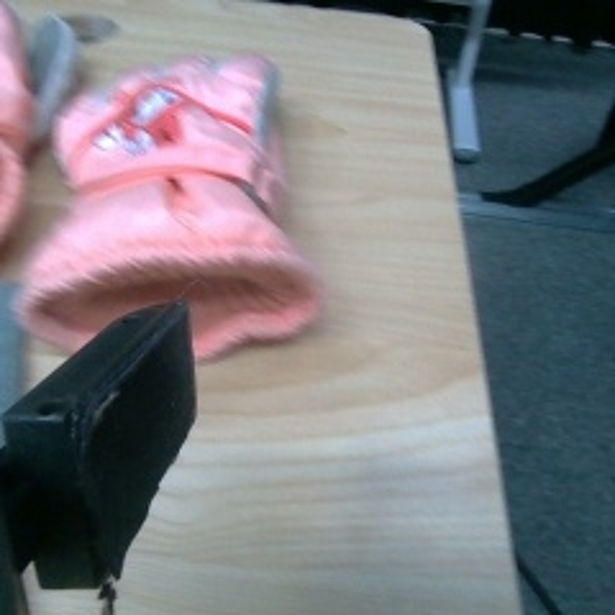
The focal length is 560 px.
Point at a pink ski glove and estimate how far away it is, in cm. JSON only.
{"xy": [167, 234], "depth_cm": 16.9}
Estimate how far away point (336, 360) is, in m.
0.21
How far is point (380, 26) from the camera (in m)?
0.44
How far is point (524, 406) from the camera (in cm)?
92.0
